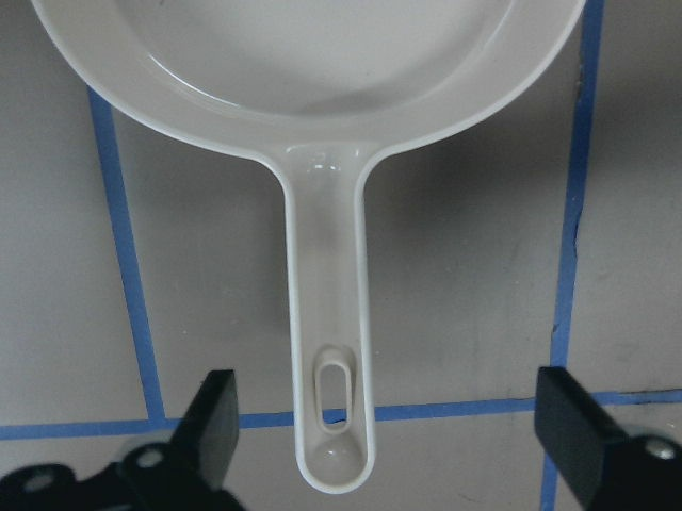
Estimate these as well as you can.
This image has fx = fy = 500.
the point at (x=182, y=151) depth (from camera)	9.8 inches
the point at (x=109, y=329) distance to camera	10.8 inches
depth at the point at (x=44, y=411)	11.4 inches
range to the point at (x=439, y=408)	11.6 inches
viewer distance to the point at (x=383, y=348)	11.1 inches
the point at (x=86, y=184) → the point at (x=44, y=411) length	5.5 inches
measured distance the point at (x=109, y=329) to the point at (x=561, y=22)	10.6 inches
